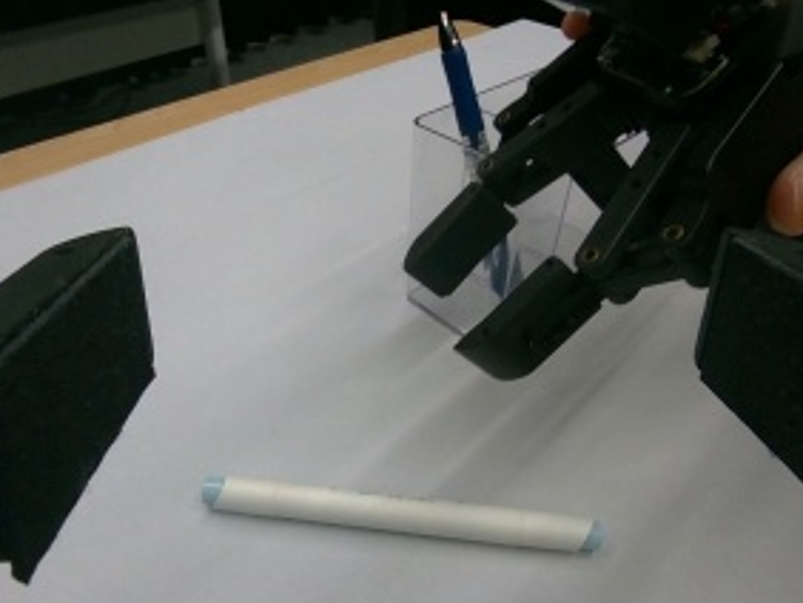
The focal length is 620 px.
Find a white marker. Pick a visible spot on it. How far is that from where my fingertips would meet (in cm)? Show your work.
Where the fingertips would meet: at (433, 292), depth: about 11.2 cm
White marker: at (263, 499), depth: about 23.1 cm
Ahead = object depth - fingertip depth = 23.1 - 11.2 = 11.9 cm
Right of the fingertips: about -5.3 cm
Down from the fingertips: about 7.9 cm
Total distance = sqrt(ahead^2 + right^2 + down^2) = sqrt(11.9^2 + (-5.3)^2 + 7.9^2) = 15.2 cm
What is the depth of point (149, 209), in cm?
40.3
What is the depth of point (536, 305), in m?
0.177
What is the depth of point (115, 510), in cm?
23.7
